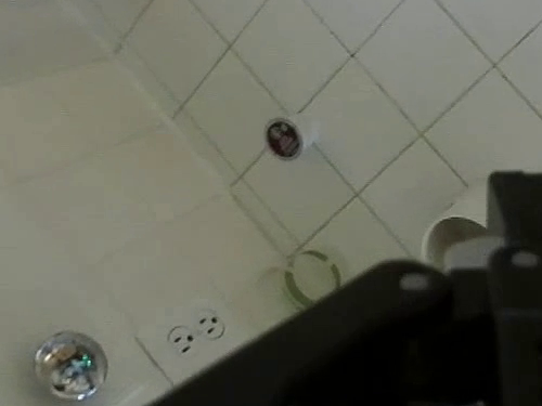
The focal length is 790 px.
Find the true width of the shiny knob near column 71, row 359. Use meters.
0.031m.

